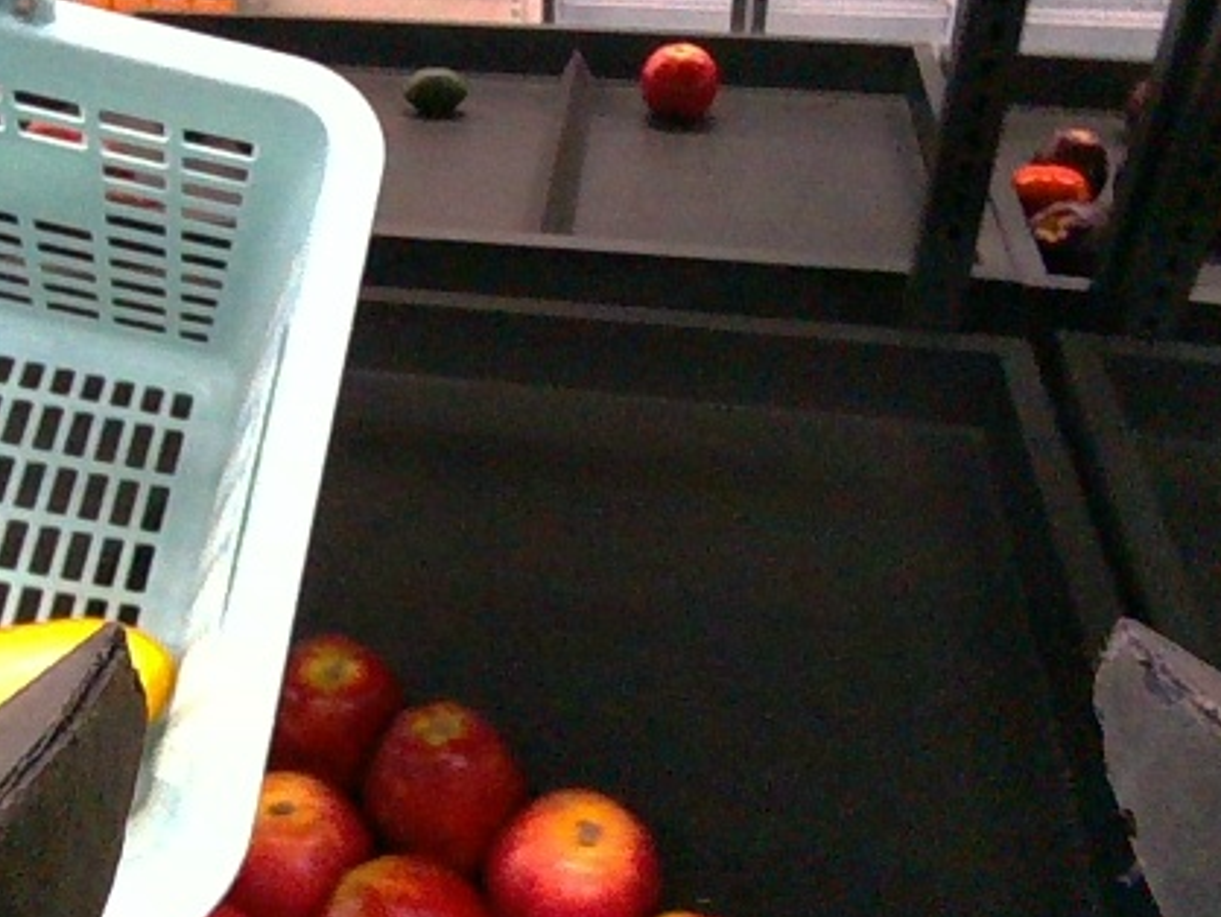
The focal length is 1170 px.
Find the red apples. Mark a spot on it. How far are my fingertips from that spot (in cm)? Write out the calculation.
Where the fingertips would meet: pixel (589, 655), depth ~ 10.0 cm
Red apples: pixel (439, 784), depth ~ 53.4 cm
Forward = object depth - fingertip depth = 53.4 - 10.0 = 43.4 cm
Right of the fingertips ~ -3.5 cm
Down from the fingertips ~ 15.7 cm
Total distance = sqrt(forward**2 + right**2 + down**2) = sqrt(43.4**2 + (-3.5)**2 + 15.7**2) = 46.3 cm
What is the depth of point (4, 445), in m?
0.51
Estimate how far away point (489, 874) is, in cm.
51.9
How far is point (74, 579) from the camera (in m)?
0.50
